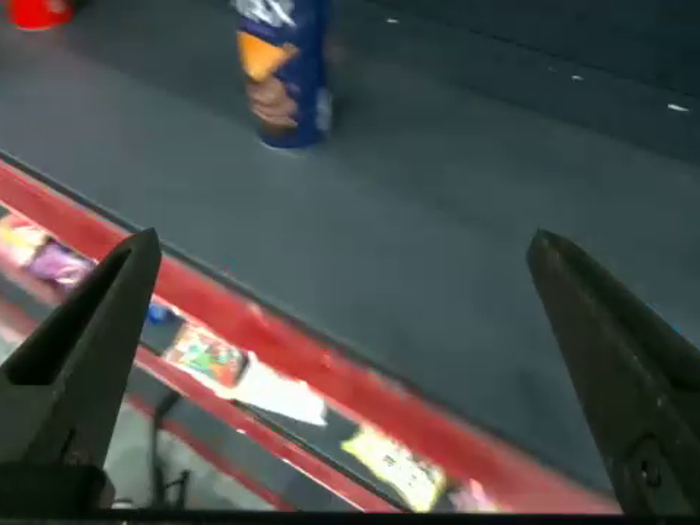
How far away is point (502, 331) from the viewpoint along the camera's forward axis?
320 mm

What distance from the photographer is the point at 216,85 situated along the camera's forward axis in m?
0.46

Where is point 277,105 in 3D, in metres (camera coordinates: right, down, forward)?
(-0.055, -0.119, 0.360)

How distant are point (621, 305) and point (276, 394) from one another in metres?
0.64

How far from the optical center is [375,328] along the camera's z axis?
314mm

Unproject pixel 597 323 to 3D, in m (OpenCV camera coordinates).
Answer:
(0.049, 0.012, 0.099)

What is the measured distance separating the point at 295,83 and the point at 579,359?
0.961 ft

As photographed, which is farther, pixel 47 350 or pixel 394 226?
pixel 394 226

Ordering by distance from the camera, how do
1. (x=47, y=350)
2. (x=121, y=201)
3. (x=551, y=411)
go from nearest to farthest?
(x=47, y=350)
(x=551, y=411)
(x=121, y=201)

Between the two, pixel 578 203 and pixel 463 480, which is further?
pixel 578 203

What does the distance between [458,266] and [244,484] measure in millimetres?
887

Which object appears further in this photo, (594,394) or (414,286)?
(414,286)

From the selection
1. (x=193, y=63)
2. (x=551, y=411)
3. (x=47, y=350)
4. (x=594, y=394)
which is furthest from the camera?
(x=193, y=63)

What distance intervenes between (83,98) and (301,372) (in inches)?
13.46

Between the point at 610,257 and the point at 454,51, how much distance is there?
23.1 centimetres

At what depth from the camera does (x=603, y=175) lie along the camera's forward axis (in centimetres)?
41.1

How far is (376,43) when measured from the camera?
0.48m

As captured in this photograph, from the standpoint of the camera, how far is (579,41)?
1.338 ft

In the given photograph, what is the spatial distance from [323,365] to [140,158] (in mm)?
240

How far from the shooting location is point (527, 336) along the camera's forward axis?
0.32m

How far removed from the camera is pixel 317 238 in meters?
0.35

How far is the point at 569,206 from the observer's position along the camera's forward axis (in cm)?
38.8

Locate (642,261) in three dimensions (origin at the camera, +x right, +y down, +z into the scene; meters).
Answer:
(0.207, 0.000, 0.361)
